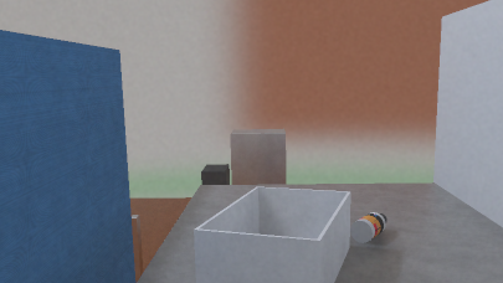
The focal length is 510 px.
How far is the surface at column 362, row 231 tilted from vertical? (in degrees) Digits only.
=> 0
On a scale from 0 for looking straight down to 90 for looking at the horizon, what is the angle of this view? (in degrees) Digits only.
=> 83
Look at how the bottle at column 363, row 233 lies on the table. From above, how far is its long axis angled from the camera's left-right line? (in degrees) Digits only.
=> 55
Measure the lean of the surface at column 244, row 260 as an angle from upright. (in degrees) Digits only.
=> 0
